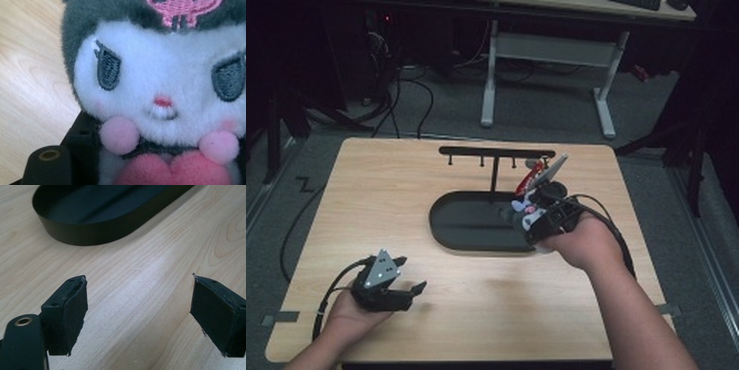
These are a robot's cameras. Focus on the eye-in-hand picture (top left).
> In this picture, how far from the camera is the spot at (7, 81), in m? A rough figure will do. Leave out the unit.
0.27
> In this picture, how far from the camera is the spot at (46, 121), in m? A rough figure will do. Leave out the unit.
0.27
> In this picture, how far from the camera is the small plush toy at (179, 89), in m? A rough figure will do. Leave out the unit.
0.07
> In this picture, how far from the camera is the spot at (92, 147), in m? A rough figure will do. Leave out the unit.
0.08
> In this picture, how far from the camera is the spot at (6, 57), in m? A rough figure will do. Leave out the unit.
0.27
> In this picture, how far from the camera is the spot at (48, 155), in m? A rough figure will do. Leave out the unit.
0.07
